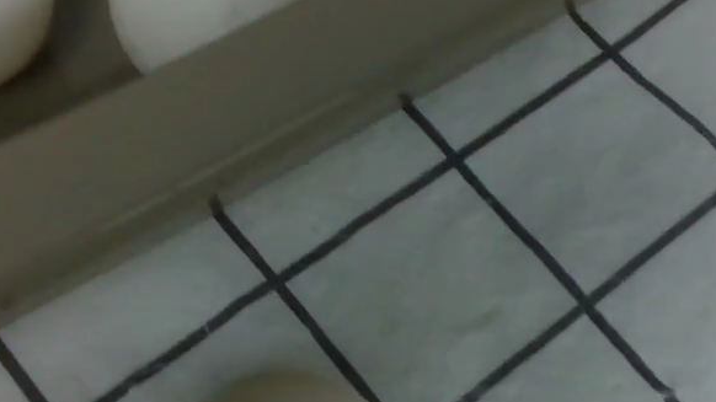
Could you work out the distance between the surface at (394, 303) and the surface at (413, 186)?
Around 27 mm
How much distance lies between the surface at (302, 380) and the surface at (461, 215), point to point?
Around 69 mm
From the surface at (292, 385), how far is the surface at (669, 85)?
Around 128 mm
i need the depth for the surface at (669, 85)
Around 252 mm
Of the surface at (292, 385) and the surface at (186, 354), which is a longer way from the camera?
The surface at (186, 354)
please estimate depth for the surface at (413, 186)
Around 228 mm
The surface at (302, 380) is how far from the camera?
Around 170 mm
